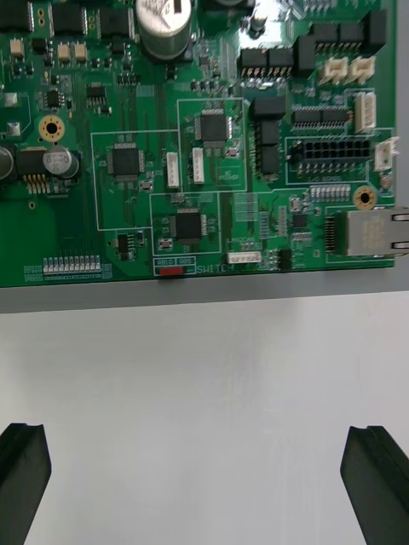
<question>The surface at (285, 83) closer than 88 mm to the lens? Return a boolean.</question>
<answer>False</answer>
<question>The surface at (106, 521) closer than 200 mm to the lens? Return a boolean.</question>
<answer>False</answer>
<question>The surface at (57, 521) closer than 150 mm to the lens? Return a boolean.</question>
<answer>False</answer>
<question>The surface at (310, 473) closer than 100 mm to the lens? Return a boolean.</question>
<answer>False</answer>
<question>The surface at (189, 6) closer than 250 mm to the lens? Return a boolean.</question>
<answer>True</answer>
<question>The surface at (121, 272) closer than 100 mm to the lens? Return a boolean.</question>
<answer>False</answer>
